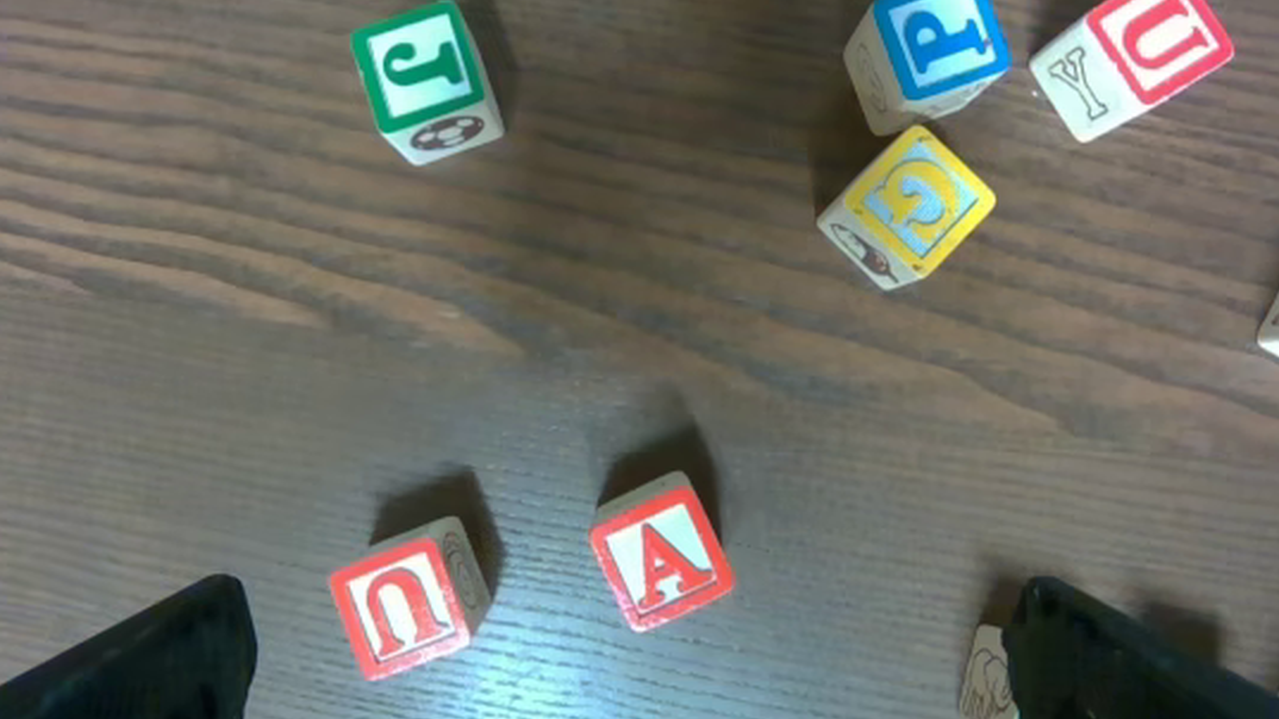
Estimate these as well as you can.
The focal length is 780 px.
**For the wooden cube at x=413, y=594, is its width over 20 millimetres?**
Yes

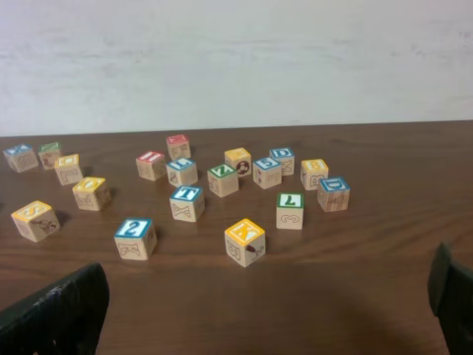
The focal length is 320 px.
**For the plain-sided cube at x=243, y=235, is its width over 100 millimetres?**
No

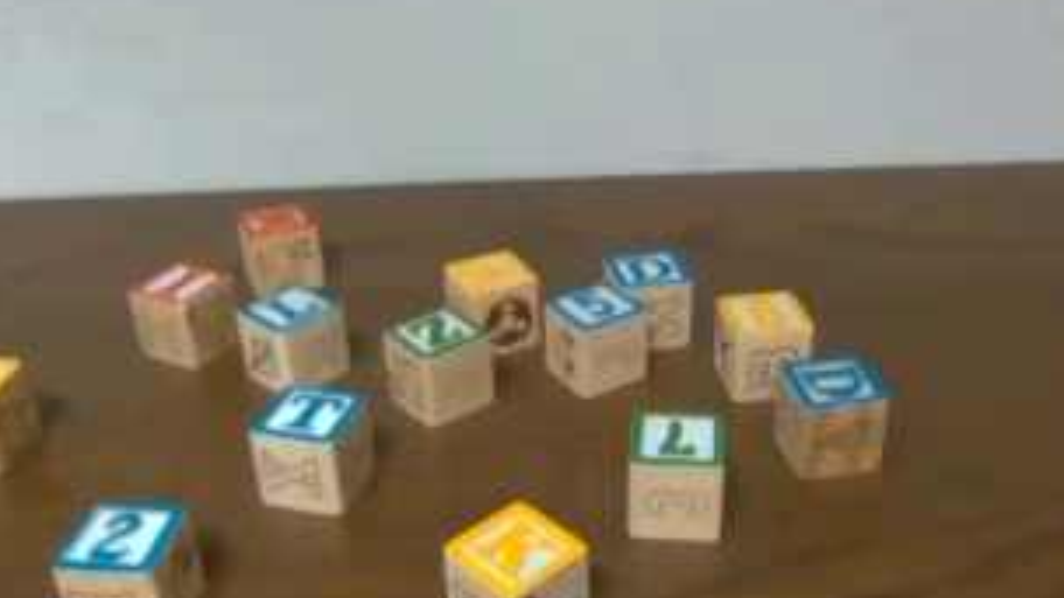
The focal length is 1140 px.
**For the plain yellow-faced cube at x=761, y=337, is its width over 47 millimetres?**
No

